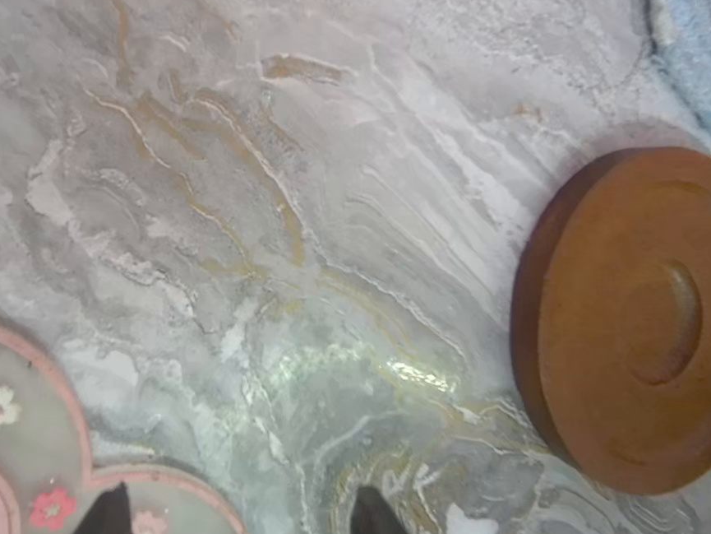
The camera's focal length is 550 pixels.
the point at column 537, row 308 / the point at column 571, row 320 distance (meters) = 0.014
the point at column 399, row 257 / the point at column 679, row 261 distance (meters) = 0.105
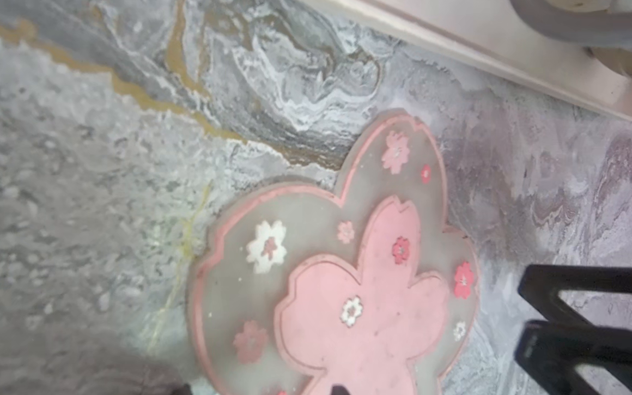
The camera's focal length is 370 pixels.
the point at column 139, row 187 / the point at column 618, row 108 distance (meters) = 0.372
the point at column 17, row 181 / the point at column 366, row 90 distance (meters) = 0.105
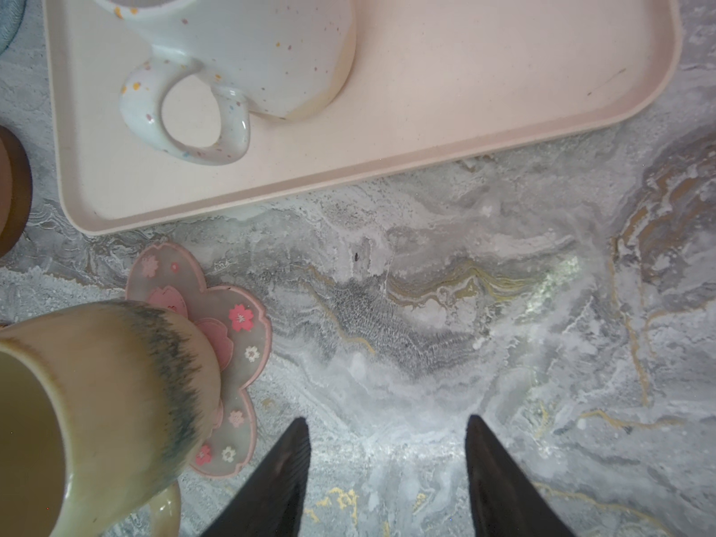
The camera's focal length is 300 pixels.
the point at column 642, row 220 / the point at column 530, row 291 distance (meters) = 0.063
the point at column 76, row 442 / the point at column 424, row 292 distance (meters) = 0.159
